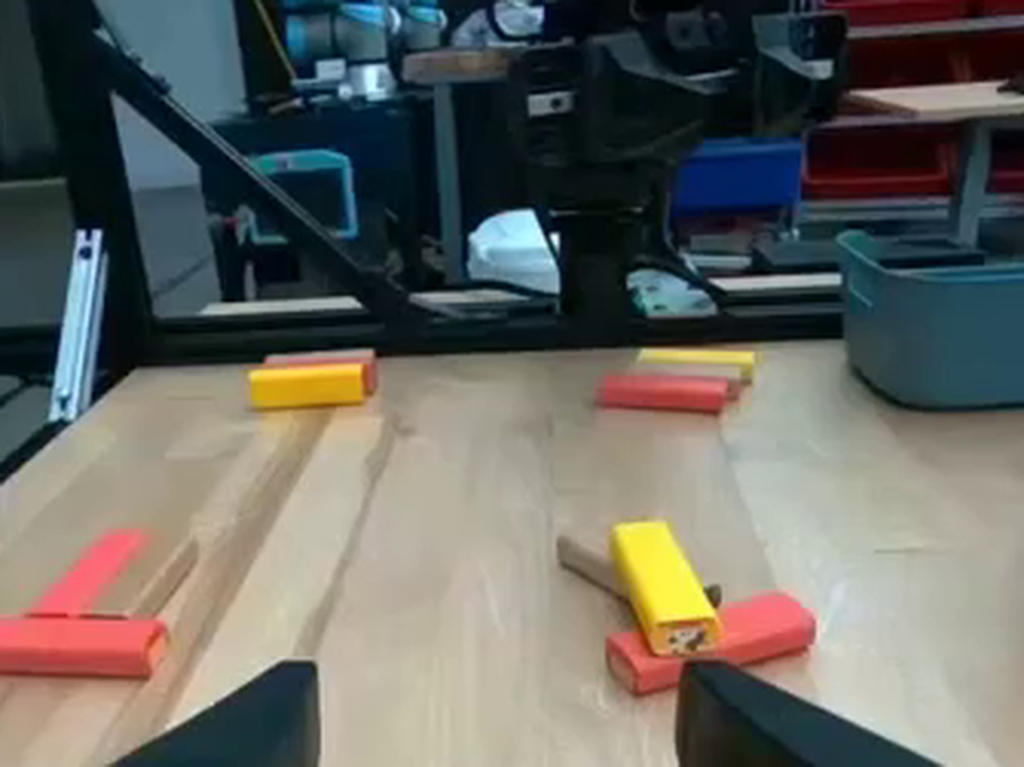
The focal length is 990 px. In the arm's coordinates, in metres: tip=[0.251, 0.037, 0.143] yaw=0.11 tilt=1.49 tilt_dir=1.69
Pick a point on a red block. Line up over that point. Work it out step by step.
Red block: pixel (765, 624)
Where the gripper would land: below the picture
Offset right in the picture ≈ 0.102 m
Offset up in the picture ≈ 0.224 m
Picture right, in the arm's axes = (cos(yaw), sin(yaw)) = (cos(0.11), sin(0.11)) = (0.994, 0.110)
Picture up, in the arm's axes = (-sin(yaw), cos(yaw)) = (-0.110, 0.994)
Move = offset right × picture right + offset up × picture up = 0.102 × (0.994, 0.110) + 0.224 × (-0.110, 0.994) = (0.077, 0.234) m
New position = tip + move = (0.251, 0.037) + (0.077, 0.234) = (0.328, 0.271) m
Length of the move = √(0.077² + 0.234²) = 0.246 m
Lined up to begin with (within 0.02 m)? 0.246 ≥ 0.02, so no
